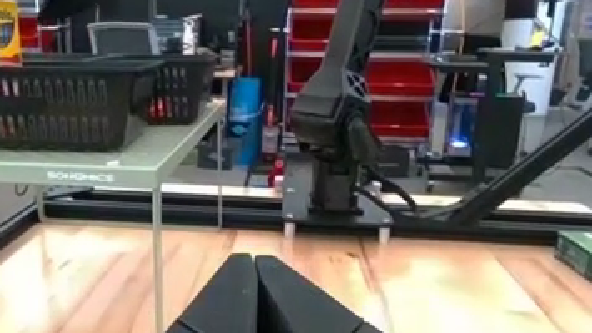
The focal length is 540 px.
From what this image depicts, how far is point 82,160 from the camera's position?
0.308 metres

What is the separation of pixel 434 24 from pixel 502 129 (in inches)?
33.77

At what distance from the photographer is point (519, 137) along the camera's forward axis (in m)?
3.678

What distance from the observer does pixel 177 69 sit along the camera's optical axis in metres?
0.434

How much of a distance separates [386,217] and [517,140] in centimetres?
329.8

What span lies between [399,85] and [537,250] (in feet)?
11.013

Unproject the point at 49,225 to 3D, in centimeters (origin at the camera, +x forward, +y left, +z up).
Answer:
(61.7, 30.0, -7.2)

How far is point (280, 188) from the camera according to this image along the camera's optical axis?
0.757 metres

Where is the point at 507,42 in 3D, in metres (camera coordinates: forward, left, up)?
(3.893, -1.379, 0.820)

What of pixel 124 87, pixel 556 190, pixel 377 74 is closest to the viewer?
pixel 124 87

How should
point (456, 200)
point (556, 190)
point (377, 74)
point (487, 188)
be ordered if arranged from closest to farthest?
point (487, 188), point (456, 200), point (556, 190), point (377, 74)

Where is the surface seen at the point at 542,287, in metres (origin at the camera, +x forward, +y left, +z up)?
(0.547, -0.229, -0.115)

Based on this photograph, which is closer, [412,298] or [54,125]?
[54,125]

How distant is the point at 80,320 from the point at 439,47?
3.858 m

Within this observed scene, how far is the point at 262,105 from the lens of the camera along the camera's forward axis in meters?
3.757

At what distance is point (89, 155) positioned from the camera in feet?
1.063

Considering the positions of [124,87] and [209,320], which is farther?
[124,87]

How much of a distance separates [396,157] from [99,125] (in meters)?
3.632

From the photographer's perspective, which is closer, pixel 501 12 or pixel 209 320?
pixel 209 320

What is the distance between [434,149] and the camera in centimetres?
391.1

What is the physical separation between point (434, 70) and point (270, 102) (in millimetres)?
1129

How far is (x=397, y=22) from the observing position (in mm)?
3877

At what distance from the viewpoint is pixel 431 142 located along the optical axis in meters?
3.933
